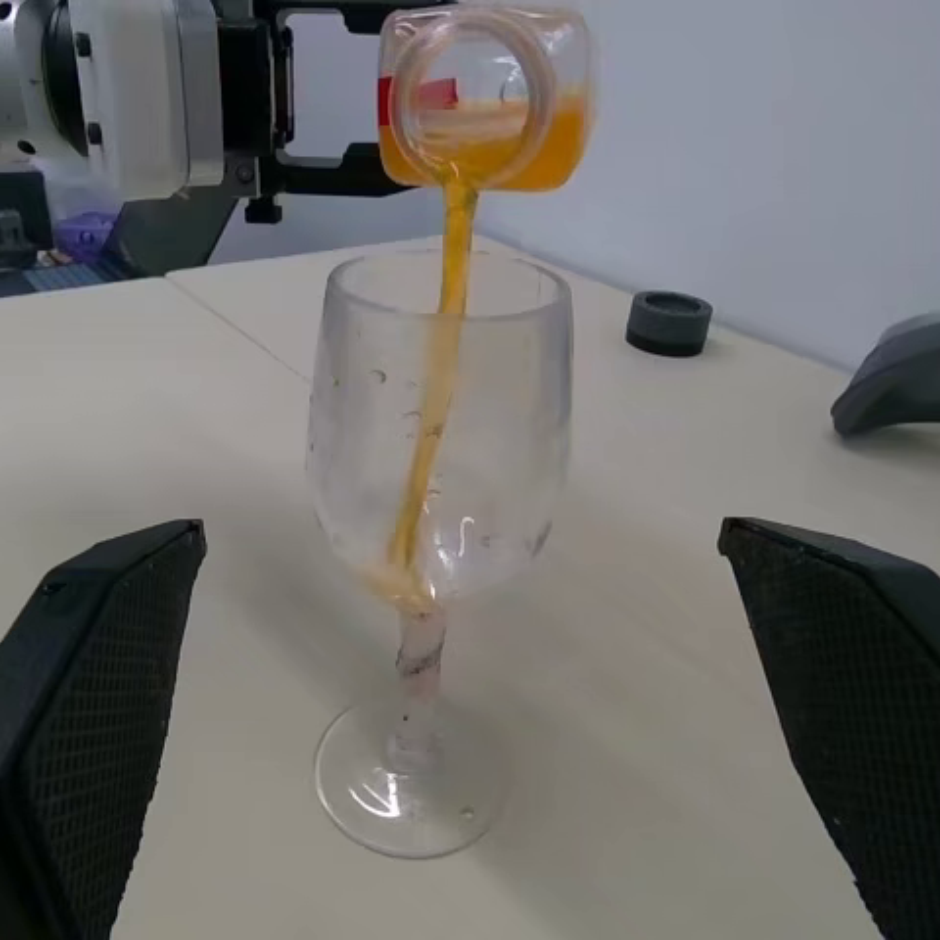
- If arms enter from the left and right edges of the photo and the nearer arm always does the grasp, should the left arm take the small black round cap at (672,322)?
(A) no
(B) yes
- (A)
- If the small black round cap at (672,322) gets picked up only if it is not closer to the camera than the orange drink, does the small black round cap at (672,322) get picked up?
(A) no
(B) yes
- (B)
- Which way would you flick the small black round cap at (672,322), left or right from the camera's view, to shrink its gap to the orange drink?
(A) right
(B) left
- (B)
